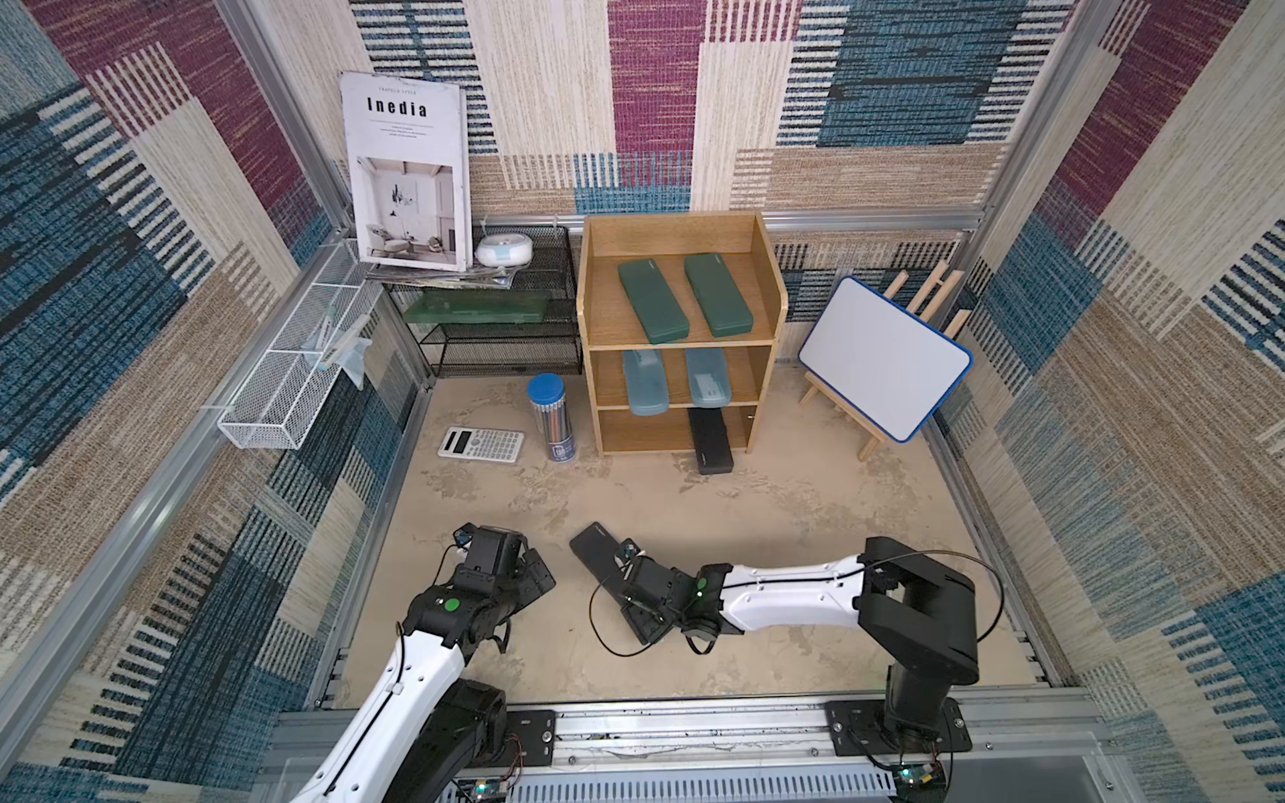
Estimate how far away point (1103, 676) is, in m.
0.76
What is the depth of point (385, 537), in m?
0.97
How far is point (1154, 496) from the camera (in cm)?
67.0
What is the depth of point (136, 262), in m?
0.57
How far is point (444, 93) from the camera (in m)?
0.75
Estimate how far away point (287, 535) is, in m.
0.80
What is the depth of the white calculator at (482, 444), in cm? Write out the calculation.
True size ≈ 18.1 cm
Edge pixels: (440, 442), (524, 447)
Apparent size = sqrt((524 - 440)^2 + (447 - 442)^2) = 84 px
Focal length ≈ 510 px
Distance = focal length * true size / apparent size = 510 * 18.1 / 84 = 109.9 cm
